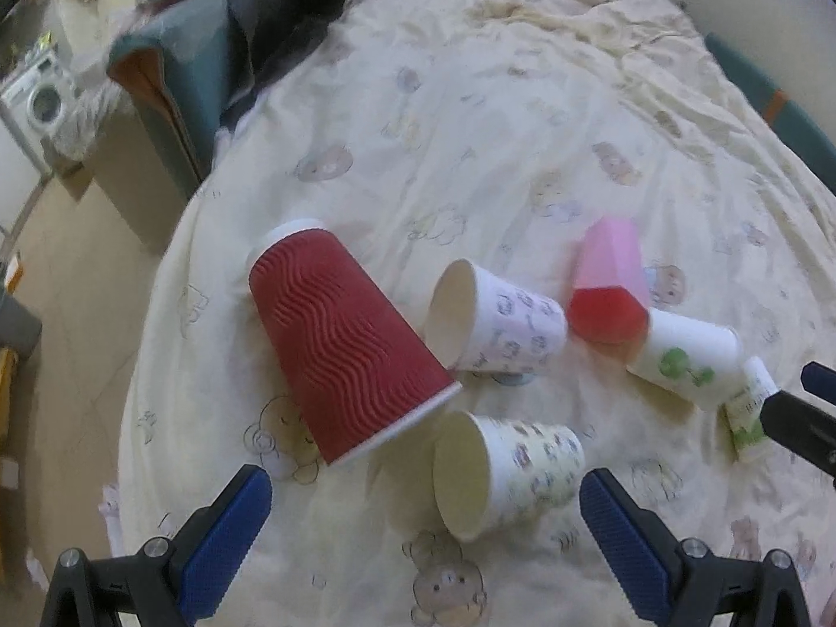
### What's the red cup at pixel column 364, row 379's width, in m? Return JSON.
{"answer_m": 0.068}

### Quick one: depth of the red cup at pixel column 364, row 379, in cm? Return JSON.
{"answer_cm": 16.4}

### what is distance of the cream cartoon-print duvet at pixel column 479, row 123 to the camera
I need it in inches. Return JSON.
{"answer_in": 13.5}

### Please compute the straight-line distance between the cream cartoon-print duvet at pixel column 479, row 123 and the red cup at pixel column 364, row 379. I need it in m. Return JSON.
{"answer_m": 0.342}

